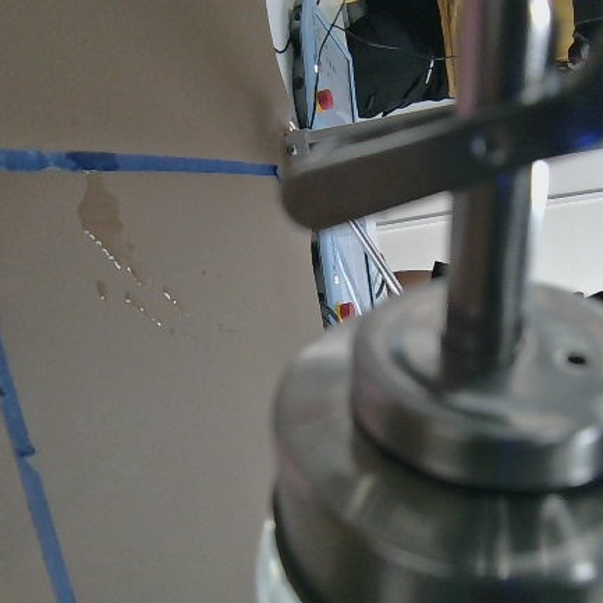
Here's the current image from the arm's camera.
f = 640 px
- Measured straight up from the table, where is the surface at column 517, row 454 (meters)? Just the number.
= 0.238
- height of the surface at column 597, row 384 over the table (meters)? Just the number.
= 0.252
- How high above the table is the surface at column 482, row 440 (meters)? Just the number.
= 0.233
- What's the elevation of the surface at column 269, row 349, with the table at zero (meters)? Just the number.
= 0.000
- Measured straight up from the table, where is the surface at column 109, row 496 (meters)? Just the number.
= 0.000
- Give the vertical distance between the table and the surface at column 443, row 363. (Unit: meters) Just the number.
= 0.227
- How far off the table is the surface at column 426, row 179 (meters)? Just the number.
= 0.234
